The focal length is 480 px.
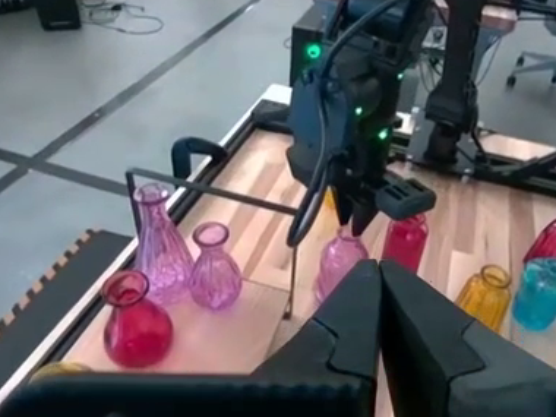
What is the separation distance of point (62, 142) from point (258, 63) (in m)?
1.319

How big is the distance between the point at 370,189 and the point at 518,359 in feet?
1.405

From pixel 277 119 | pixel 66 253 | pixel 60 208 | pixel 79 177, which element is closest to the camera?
pixel 277 119

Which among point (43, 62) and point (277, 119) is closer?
point (277, 119)

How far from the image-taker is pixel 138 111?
2.610 m

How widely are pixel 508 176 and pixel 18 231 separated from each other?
1795 mm

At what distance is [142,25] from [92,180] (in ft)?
5.818

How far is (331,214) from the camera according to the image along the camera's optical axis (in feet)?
2.509

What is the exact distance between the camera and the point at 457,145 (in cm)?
85.3

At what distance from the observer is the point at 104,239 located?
1.885 metres

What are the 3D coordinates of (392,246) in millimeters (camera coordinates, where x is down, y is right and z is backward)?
(48, 146, -587)

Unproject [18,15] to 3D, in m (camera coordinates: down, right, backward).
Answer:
(-1.344, -1.785, -3.493)

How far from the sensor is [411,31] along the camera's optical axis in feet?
1.276

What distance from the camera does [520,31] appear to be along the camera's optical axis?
3773mm

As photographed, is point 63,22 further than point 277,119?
Yes

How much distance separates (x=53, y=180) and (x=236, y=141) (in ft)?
5.083

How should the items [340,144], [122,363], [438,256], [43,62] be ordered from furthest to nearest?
[43,62]
[438,256]
[122,363]
[340,144]

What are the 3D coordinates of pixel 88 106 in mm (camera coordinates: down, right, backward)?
(-544, -990, -2638)

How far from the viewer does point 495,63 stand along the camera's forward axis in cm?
334.7

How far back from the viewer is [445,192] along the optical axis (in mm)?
813

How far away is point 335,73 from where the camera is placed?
1.236 ft

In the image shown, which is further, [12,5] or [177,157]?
[12,5]

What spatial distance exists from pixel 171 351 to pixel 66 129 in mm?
2208
